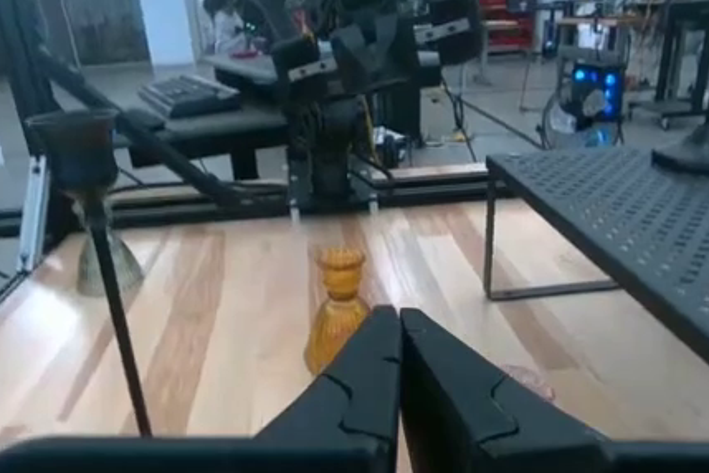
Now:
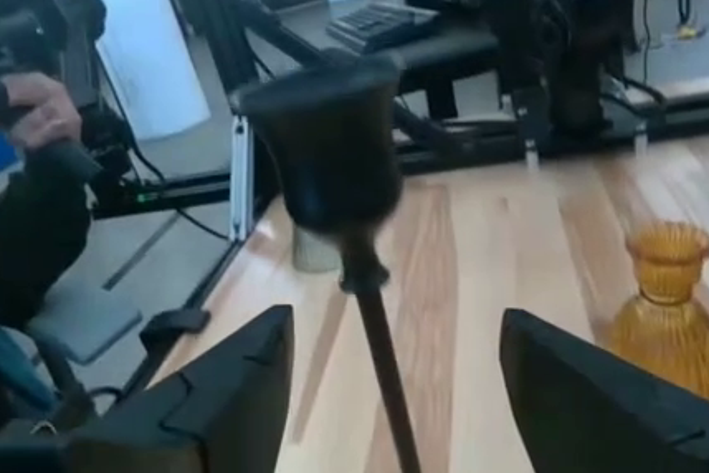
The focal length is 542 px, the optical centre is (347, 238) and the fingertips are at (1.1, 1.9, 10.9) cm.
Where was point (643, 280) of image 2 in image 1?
[327, 283]
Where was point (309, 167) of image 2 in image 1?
[72, 156]
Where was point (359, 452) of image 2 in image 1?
[116, 423]
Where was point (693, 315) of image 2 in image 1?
[360, 307]
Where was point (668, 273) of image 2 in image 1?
[340, 276]
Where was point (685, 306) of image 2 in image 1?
[353, 301]
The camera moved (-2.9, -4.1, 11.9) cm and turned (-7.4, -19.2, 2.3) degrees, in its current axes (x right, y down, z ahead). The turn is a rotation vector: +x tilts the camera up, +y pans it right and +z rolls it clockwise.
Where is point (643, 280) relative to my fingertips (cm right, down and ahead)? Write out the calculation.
Same point in image 1: (327, 283)
Lens distortion: small
Without the rotation = (327, 283) rotated by (7.4, 19.2, -2.3) degrees = (514, 210)
Shift in x = 514 - 643 = -129 px
Pixels from centre = 514 - 347 = 167 px
Depth = (focal length * move right - pixels from centre * move ahead) / shift = (542 * (-2.9) - 167 * 11.9) / (-129) = (-1571.8 - 1987.3) / (-129) = -3559.1 / (-129) = 27.6 cm
Right of the camera = (x - centre x) * depth / focal length = (643 - 347) * 27.6 / 542 = 15.1 cm
Down from the camera = (y - centre y) * depth / focal length = (280 - 238) * 27.6 / 542 = 2.1 cm
From the fingertips = (right, down, depth) - fingertips = (15.1, 2.1, 27.6) - (1.1, 1.9, 10.9) = (14.0, 0.2, 16.7) cm
Between the fingers? no
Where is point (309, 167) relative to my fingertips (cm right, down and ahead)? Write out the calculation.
Same point in image 1: (72, 156)
Lens distortion: small
Without the rotation = (72, 156) rotated by (7.4, 19.2, -2.3) degrees = (266, 101)
Shift in y = 101 - 167 = -66 px
Pixels from centre = 101 - 238 = -137 px
Depth = (focal length * move down - pixels from centre * move ahead) / shift = (542 * (-4.1) - (-137) * 11.9) / (-66) = (-2222.2 - (-1630.3)) / (-66) = -591.9 / (-66) = 9.0 cm
Right of the camera = (x - centre x) * depth / focal length = (309 - 347) * 9.0 / 542 = -0.6 cm
Down from the camera = (y - centre y) * depth / focal length = (167 - 238) * 9.0 / 542 = -1.2 cm
From the fingertips = (right, down, depth) - fingertips = (-0.6, -1.2, 9.0) - (1.1, 1.9, 10.9) = (-1.7, -3.1, -1.9) cm
Between the fingers? no
